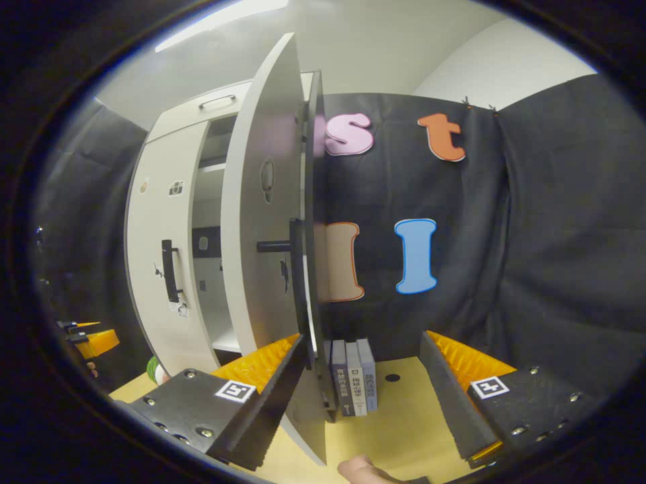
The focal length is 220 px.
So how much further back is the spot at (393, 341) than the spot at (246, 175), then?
Around 61.9 centimeters
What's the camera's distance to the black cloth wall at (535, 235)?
Around 53.1 centimeters
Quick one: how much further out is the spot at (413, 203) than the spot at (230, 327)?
Around 19.2 centimeters
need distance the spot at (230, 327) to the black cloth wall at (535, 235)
Around 113.8 centimeters
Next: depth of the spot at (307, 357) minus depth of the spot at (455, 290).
Around -58.7 centimeters
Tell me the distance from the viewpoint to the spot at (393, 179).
Around 75.3 centimeters
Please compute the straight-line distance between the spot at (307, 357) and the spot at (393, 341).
Around 78.7 centimeters
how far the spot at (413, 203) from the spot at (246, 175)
Around 72.7 centimeters
